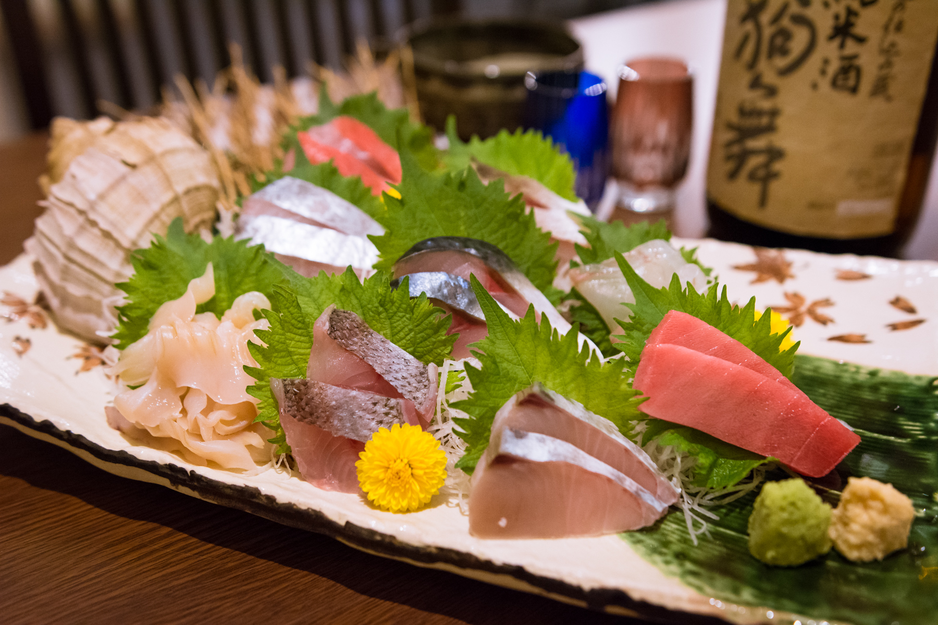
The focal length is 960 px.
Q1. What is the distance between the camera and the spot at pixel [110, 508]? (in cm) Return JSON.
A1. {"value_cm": 30.9}

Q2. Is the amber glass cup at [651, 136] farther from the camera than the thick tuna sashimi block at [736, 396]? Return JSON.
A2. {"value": true}

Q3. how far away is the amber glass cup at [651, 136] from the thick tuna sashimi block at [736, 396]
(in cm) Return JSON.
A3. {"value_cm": 19.9}

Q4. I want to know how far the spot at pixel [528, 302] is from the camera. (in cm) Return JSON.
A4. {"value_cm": 32.8}

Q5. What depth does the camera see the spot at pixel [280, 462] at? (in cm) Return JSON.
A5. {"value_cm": 31.2}

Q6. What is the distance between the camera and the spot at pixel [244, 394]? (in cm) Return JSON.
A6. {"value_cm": 31.6}

